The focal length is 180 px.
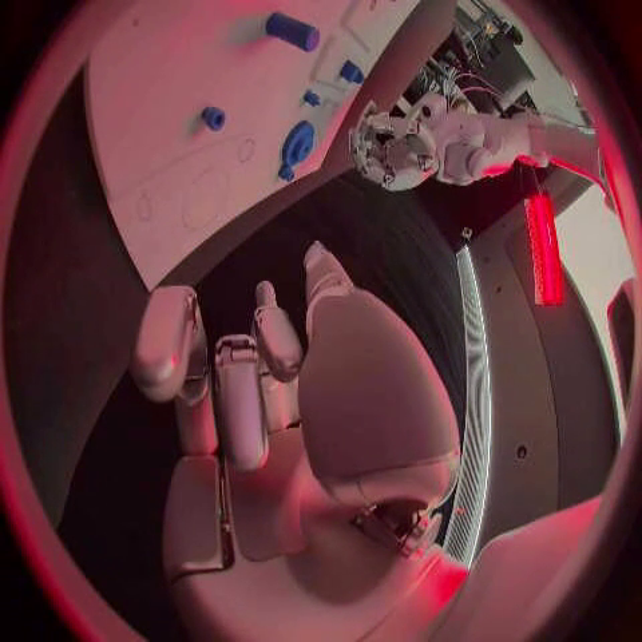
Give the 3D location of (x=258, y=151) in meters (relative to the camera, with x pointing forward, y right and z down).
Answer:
(0.194, -0.077, -0.180)

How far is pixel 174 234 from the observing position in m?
0.156

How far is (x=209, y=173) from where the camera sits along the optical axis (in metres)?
0.149

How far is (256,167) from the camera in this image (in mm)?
213

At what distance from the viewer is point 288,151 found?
0.760ft

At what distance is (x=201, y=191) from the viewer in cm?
15.6

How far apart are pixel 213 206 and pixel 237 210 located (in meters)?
0.056

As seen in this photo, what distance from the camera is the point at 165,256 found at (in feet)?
0.524

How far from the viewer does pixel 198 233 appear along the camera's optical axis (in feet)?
0.637

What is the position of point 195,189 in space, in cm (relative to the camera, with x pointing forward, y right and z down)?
(14.7, -12.7, -11.1)

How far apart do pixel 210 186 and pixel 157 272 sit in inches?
3.97

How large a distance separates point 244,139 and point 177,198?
92mm

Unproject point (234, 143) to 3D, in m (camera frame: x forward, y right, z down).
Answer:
(0.151, -0.090, -0.156)

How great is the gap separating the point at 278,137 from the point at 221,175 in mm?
100

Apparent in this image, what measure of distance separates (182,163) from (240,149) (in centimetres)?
7.6

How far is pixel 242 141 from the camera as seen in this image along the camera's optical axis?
0.157m

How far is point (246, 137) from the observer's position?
15.8 cm
